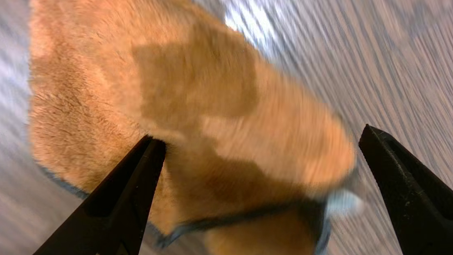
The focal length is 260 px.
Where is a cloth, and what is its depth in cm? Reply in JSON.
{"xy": [195, 133], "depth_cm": 12.4}
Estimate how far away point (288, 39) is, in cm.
13.7
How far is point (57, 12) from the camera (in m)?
0.11
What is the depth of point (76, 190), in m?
0.13
